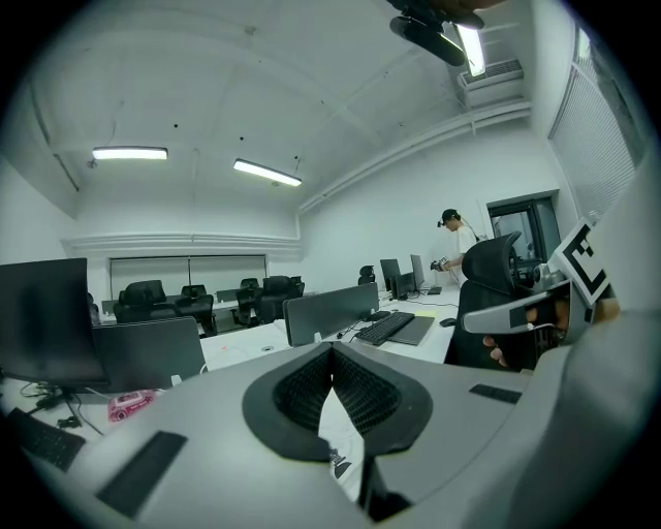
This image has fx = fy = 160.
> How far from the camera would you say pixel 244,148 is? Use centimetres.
215.5 centimetres
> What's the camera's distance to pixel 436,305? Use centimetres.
110.2 centimetres
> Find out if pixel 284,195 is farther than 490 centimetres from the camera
no
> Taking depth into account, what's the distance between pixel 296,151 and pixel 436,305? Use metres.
3.220 metres
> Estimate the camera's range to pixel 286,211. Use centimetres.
402.7 centimetres
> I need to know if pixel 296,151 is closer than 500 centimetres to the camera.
yes
